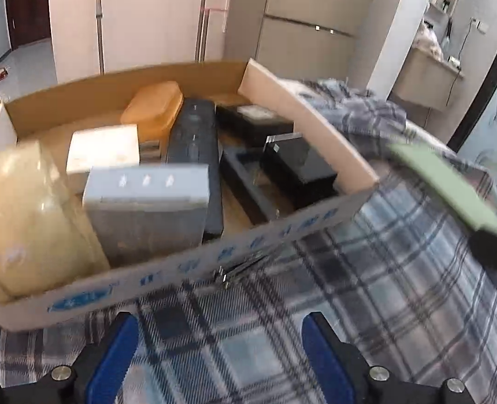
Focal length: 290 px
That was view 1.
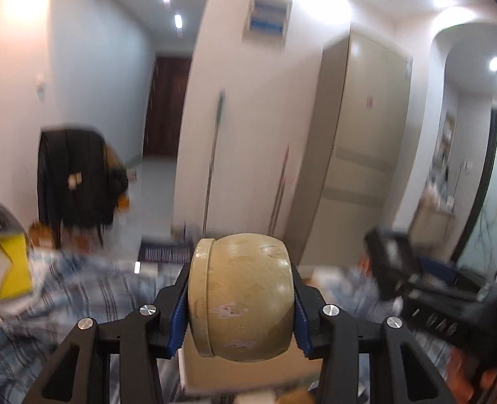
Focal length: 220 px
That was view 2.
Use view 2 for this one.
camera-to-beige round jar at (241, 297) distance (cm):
8
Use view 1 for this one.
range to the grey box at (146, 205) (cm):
10
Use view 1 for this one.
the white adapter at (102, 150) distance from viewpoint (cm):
17
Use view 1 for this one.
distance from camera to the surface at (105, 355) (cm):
7
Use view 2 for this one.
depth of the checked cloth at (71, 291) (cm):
23
